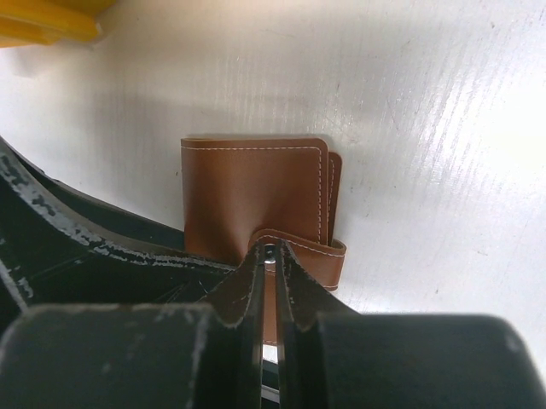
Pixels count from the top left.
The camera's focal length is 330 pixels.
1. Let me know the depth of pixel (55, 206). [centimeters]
It's roughly 8.7 cm from the lens.
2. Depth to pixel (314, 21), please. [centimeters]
Approximately 14.0 cm.
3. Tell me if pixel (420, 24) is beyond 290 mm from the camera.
no
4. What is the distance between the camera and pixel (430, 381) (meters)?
0.032 m or so.
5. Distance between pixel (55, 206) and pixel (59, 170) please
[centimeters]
About 13.8 cm, straight-line.
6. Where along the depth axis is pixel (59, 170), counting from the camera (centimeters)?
Maybe 20.3 cm.
